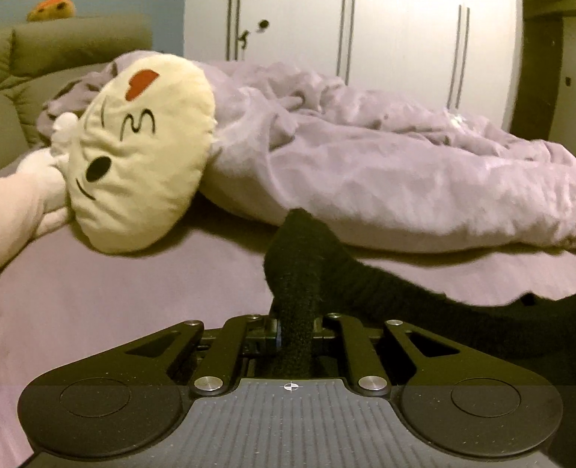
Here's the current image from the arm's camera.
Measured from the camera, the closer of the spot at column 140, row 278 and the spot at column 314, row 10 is the spot at column 140, row 278.
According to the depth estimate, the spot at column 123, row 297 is 25.3 centimetres from the camera.
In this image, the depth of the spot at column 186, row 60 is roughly 31.9 centimetres.
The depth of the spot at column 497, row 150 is 52.6 centimetres.
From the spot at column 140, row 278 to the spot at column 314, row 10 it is 192.9 centimetres.
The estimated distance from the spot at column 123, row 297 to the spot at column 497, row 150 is 79.9 centimetres.
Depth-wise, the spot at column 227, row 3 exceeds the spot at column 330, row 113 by 85.1 centimetres.
